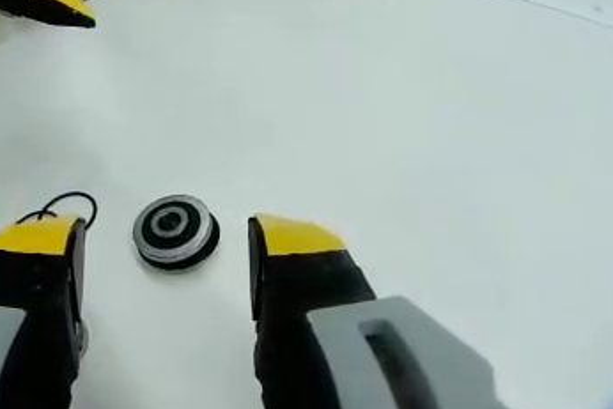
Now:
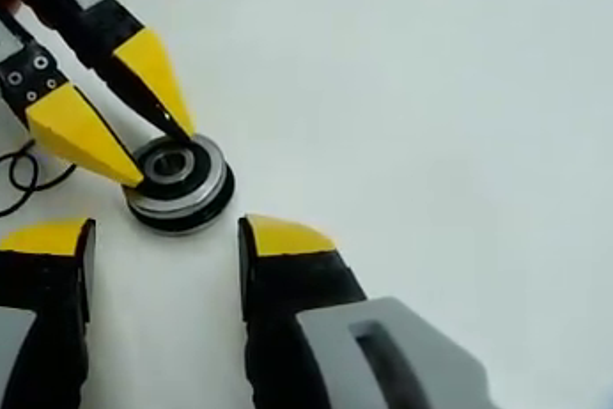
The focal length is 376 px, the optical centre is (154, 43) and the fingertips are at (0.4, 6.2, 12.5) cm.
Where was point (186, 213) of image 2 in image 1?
[184, 257]
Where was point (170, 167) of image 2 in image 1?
[170, 223]
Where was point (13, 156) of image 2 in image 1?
[37, 213]
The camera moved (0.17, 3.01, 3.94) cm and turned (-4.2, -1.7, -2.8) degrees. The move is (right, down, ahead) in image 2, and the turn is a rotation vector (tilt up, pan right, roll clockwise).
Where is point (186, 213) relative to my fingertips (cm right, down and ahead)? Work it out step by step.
Same point in image 1: (184, 257)
Lens distortion: too large to triangulate
Estimated depth ≈ 12.7 cm
Right of the camera ≈ 1.2 cm
Down from the camera ≈ 6.2 cm
From the fingertips = (right, down, depth) − fingertips = (1.2, 6.2, 12.7) − (0.4, 6.2, 12.5) = (0.8, 0.0, 0.2) cm
If I closed now, would that point be between the fingertips? yes
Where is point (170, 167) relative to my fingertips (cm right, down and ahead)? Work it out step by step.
Same point in image 1: (170, 223)
Lens distortion: too large to triangulate
Estimated depth ≈ 14.1 cm
Right of the camera ≈ 0.6 cm
Down from the camera ≈ 4.8 cm
From the fingertips = (right, down, depth) − fingertips = (0.6, 4.8, 14.1) − (0.4, 6.2, 12.5) = (0.2, -1.4, 1.6) cm
If I closed now, would that point be between the fingertips? no
